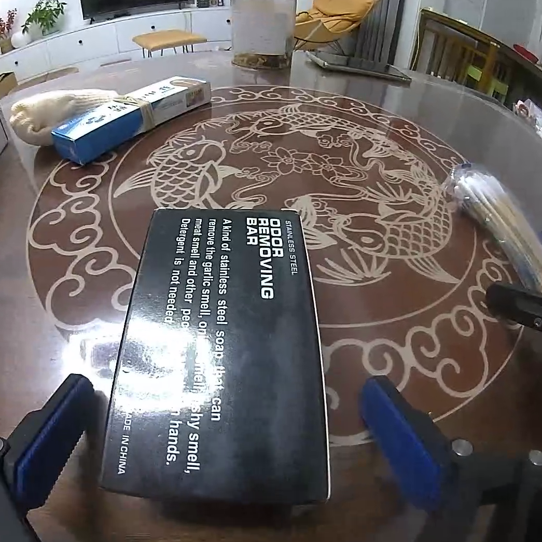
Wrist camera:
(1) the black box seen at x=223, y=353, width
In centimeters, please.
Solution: Around 6.1 cm.
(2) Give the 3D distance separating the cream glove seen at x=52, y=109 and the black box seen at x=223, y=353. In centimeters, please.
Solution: Around 21.1 cm.
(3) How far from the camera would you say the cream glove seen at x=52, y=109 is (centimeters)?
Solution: Around 17.8 cm.
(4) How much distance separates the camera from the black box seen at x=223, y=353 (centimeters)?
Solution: Around 9.1 cm.
